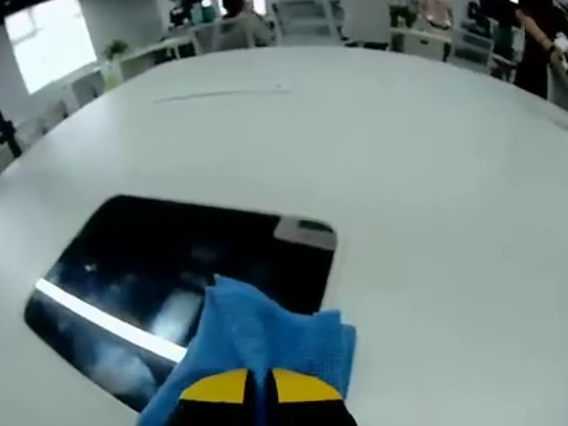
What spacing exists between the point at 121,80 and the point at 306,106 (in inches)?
146.03

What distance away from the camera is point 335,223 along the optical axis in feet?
0.662

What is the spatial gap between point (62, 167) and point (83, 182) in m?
0.128

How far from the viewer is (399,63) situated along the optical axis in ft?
2.188

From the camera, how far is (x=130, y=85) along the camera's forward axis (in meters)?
0.774

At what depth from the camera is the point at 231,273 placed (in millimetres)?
167

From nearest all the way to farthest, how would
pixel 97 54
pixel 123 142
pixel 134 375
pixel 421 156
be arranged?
pixel 134 375, pixel 421 156, pixel 123 142, pixel 97 54

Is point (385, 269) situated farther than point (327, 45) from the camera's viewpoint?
No

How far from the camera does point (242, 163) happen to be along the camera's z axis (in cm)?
27.4

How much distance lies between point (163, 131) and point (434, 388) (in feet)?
1.390

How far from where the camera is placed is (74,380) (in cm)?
11.3

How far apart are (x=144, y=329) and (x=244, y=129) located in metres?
0.268

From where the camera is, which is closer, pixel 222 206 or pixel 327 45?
pixel 222 206

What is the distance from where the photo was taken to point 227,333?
0.386 ft

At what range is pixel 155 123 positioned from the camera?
40.3 centimetres

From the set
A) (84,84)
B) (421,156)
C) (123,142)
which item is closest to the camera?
(421,156)

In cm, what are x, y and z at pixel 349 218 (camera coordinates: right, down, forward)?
(5.0, 0.3, 20.5)

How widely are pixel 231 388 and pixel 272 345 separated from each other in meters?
0.032

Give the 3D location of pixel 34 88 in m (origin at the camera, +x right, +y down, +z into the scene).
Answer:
(-3.890, -2.275, 2.794)

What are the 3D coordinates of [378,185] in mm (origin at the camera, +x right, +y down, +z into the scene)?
(83, -25, 234)

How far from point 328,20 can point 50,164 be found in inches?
67.85

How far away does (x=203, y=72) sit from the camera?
0.669 meters

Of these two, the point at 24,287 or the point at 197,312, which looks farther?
the point at 24,287
